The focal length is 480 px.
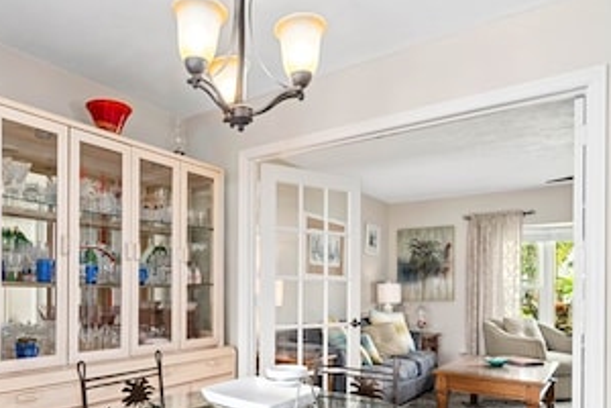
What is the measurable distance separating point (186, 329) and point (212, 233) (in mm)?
678

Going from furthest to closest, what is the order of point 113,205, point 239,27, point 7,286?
point 113,205 → point 7,286 → point 239,27

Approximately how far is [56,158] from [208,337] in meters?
1.48

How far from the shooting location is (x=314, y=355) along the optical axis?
341 cm

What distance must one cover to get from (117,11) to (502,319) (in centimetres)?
563

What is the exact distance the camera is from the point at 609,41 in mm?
2363

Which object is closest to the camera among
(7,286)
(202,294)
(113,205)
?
(7,286)

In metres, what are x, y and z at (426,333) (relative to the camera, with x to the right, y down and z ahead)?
(1.63, 1.88, 6.79)

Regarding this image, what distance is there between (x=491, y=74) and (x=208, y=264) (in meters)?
1.95

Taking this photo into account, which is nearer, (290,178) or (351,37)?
(351,37)

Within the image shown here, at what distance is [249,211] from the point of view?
3272mm

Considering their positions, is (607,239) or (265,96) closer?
(607,239)

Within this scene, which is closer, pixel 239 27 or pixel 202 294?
pixel 239 27

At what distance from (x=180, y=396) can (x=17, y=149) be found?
4.73 ft

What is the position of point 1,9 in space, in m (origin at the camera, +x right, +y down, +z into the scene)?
(-1.45, -0.89, 2.28)

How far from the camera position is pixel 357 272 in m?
3.89

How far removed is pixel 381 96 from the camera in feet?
9.48

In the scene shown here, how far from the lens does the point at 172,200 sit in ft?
9.75

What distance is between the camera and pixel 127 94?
10.7 feet

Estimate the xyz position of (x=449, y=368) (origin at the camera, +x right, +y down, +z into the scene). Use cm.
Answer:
(126, 153, 437)

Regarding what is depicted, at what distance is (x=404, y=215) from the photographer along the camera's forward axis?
744cm

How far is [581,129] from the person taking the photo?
2380 mm

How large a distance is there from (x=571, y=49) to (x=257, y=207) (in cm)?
186
